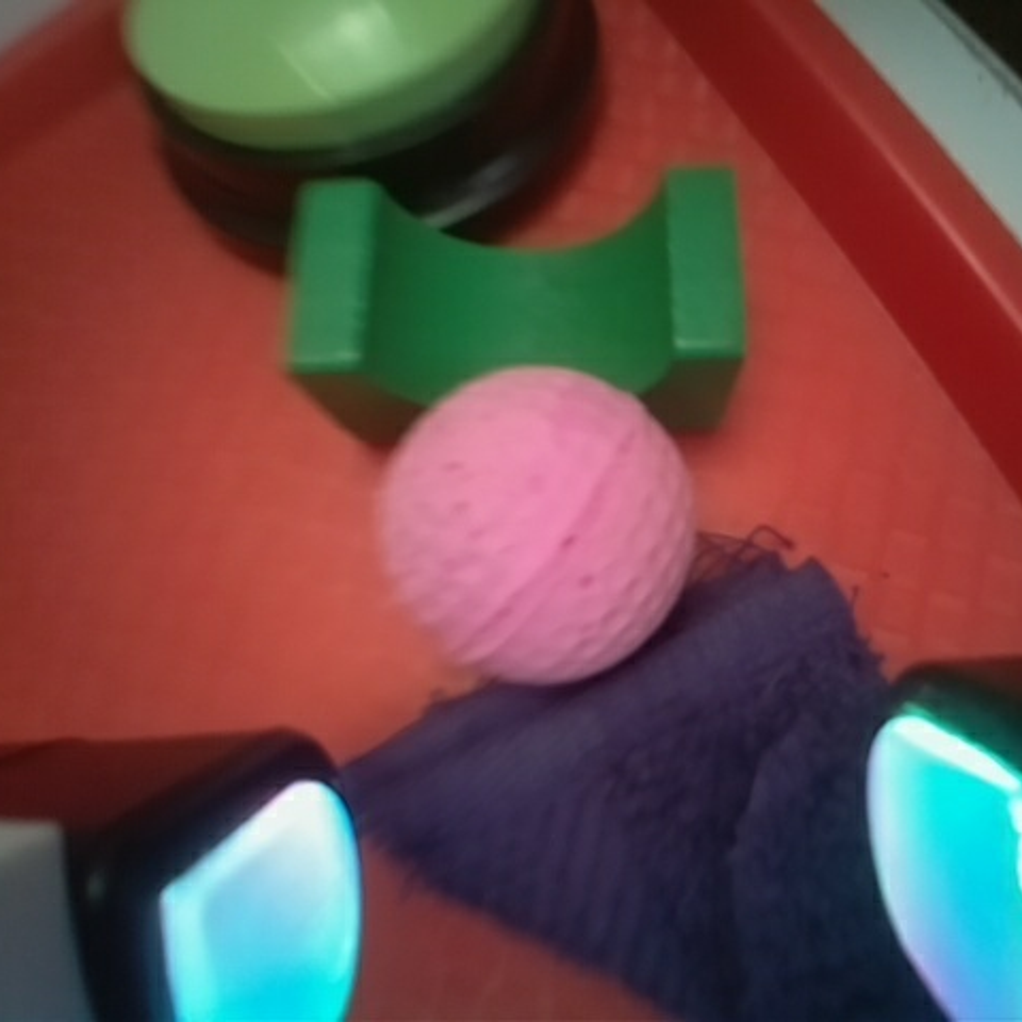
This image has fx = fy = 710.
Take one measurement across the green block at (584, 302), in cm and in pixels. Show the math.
True span ≈ 6.4 cm
Opposite edges: (288, 314), (746, 297)
Span in pixels = sqrt((746 - 288)^2 + (314 - 297)^2) = 458 px
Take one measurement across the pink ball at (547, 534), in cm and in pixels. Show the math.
True span ≈ 4.1 cm
Opposite edges: (437, 403), (640, 646)
Span in pixels = sqrt((640 - 437)^2 + (646 - 403)^2) = 317 px
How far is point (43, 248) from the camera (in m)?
0.136
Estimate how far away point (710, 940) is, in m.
0.086
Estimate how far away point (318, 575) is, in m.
0.118
